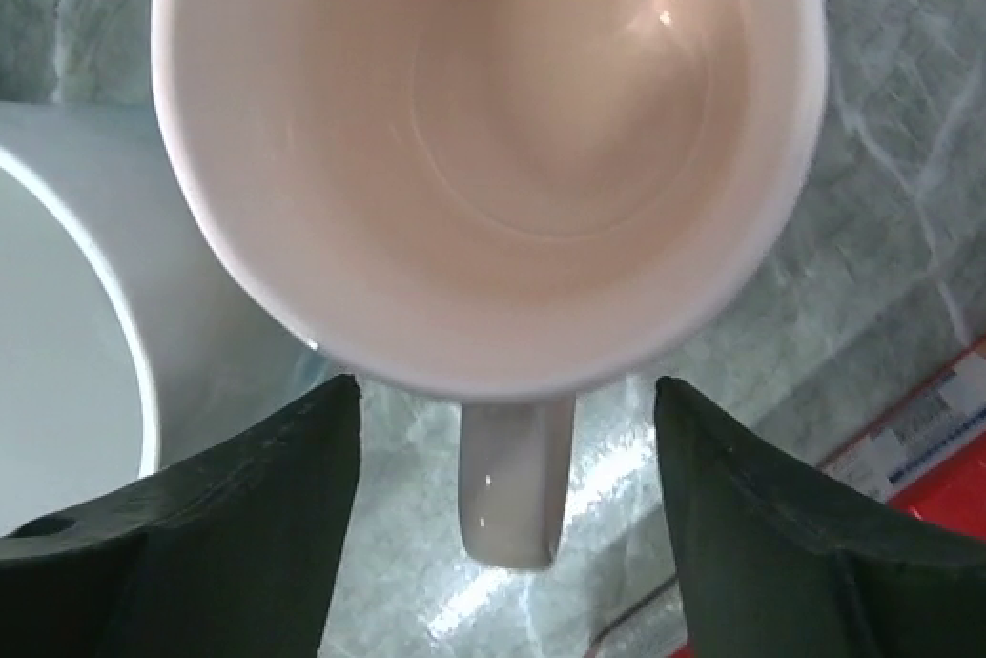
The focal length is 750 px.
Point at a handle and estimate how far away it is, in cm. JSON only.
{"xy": [512, 445], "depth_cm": 11.9}
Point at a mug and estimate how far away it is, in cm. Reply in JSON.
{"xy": [500, 134], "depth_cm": 15.8}
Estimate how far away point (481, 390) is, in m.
0.104
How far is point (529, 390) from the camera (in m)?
0.102
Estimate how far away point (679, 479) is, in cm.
12.8
